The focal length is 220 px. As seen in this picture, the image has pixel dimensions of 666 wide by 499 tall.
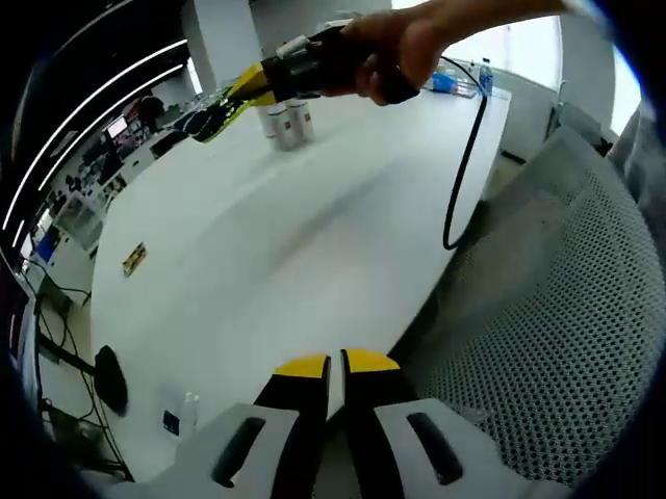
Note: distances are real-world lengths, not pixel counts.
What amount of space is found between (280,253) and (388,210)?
12.7 cm

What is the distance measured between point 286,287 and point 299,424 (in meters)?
0.15

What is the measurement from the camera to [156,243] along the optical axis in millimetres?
280

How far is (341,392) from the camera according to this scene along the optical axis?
134 mm

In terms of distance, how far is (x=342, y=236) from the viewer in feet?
0.74

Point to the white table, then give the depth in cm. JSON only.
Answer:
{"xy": [260, 250], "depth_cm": 23.1}

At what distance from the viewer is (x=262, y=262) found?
0.22m

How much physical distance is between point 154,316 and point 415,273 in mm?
298

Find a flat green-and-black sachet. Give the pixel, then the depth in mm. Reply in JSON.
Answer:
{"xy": [208, 110], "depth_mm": 168}

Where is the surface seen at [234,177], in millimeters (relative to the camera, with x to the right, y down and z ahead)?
(-187, -133, 358)

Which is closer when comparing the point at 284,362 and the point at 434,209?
the point at 284,362

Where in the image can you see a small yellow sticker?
(133, 260)

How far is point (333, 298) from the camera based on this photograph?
0.602 feet

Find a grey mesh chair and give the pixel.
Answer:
(553, 312)

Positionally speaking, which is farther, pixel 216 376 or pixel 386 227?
pixel 386 227

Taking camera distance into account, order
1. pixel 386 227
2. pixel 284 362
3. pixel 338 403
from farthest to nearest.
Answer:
pixel 386 227, pixel 284 362, pixel 338 403

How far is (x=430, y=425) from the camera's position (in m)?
0.04

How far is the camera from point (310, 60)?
0.15 m

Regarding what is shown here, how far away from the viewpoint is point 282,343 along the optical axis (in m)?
0.16

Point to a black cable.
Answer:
[463, 159]

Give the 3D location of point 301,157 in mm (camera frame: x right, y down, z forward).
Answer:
(-61, -160, 357)

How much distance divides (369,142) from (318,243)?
243 millimetres
